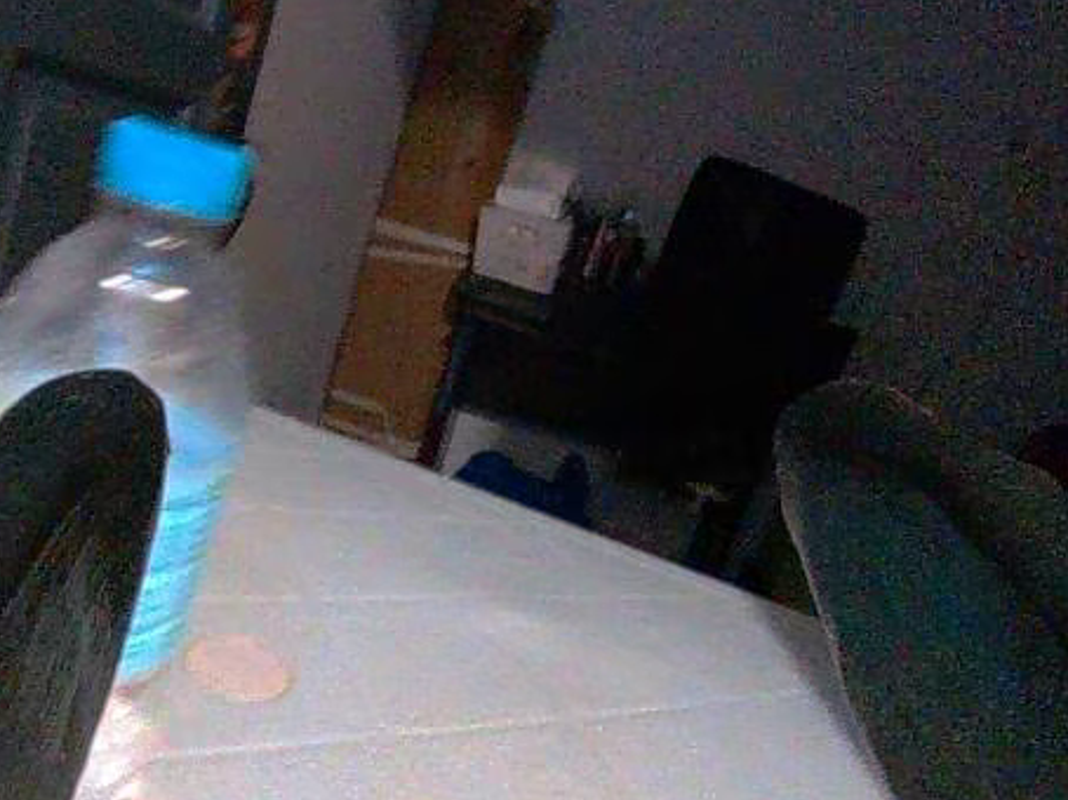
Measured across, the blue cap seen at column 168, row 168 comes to 1.8 centimetres.
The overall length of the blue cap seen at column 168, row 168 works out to 3.5 centimetres.
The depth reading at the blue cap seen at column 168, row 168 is 22.0 centimetres.
